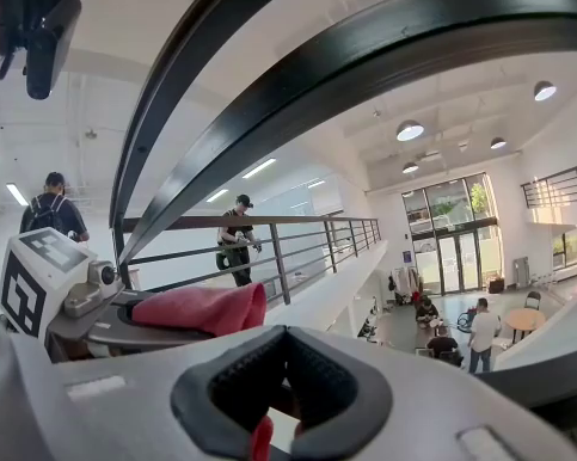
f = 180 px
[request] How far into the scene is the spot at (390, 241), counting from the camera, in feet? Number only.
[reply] 20.7
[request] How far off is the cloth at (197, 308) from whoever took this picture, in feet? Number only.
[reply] 0.4
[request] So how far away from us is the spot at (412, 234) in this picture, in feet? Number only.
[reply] 19.5
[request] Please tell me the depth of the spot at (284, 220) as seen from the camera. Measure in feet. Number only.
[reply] 5.9
